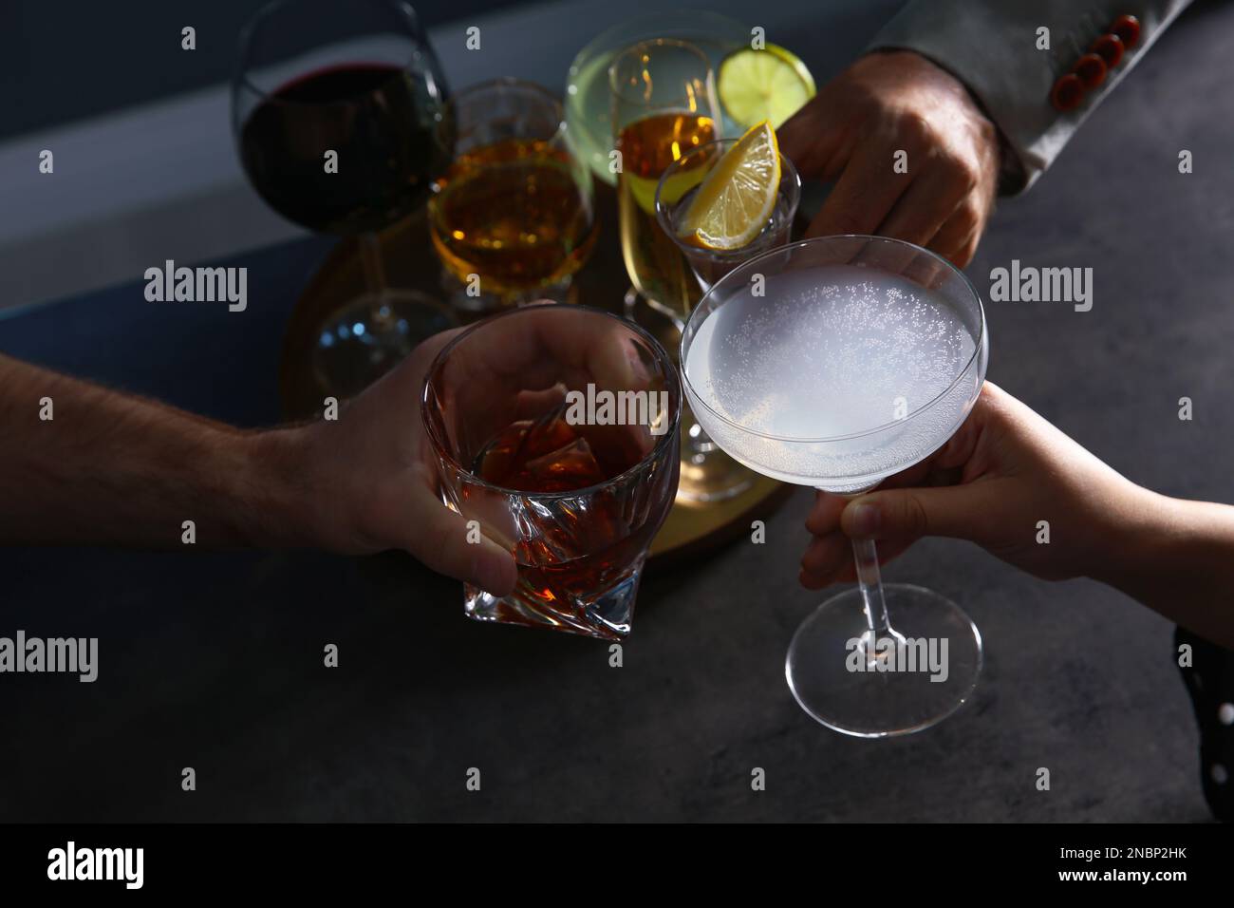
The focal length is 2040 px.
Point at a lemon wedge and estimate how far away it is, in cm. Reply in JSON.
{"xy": [736, 194], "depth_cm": 68.1}
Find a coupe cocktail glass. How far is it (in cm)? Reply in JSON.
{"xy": [847, 428], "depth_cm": 61.8}
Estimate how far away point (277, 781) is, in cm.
71.0
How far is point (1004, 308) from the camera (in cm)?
82.8
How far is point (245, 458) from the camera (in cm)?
70.8
